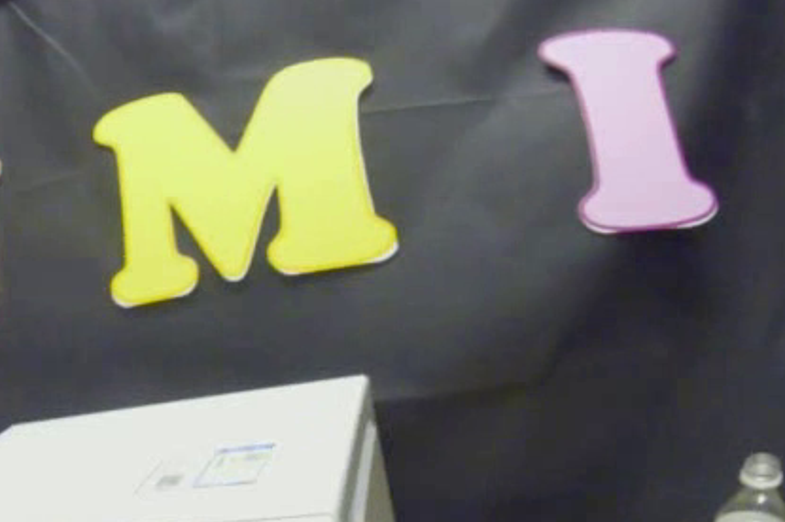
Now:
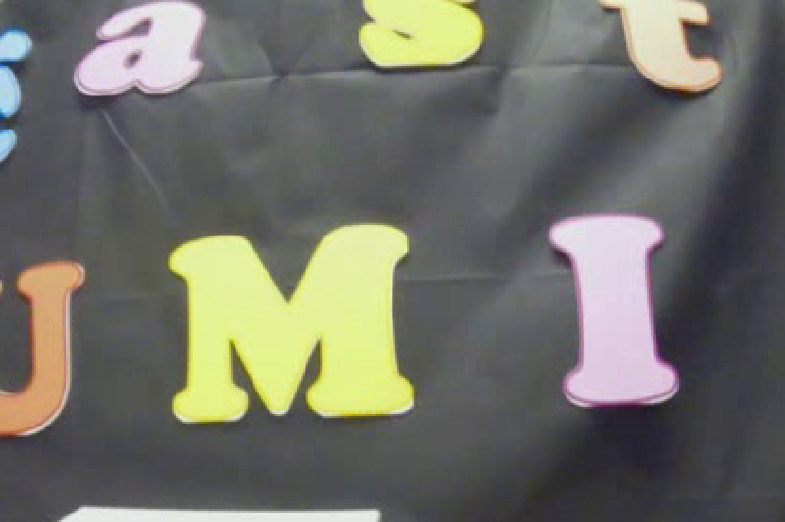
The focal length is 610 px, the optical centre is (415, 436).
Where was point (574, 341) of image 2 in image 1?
[585, 160]
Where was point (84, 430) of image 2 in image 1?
[15, 340]
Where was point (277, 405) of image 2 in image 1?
[232, 270]
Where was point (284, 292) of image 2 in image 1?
[229, 141]
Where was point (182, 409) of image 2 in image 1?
[122, 292]
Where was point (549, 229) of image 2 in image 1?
[539, 46]
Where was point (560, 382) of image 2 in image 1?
[575, 207]
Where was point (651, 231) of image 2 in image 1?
[659, 45]
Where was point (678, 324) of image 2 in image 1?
[704, 147]
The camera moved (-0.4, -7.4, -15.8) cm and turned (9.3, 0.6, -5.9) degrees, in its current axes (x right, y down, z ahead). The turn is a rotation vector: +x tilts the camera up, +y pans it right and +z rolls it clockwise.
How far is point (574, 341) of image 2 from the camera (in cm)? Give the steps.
Same point in image 1: (585, 160)
Lens distortion: too large to triangulate
Depth by eye ≈ 85.8 cm
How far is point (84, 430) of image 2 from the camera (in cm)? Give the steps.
Same point in image 1: (15, 340)
Lens distortion: too large to triangulate
Depth by eye ≈ 80.0 cm
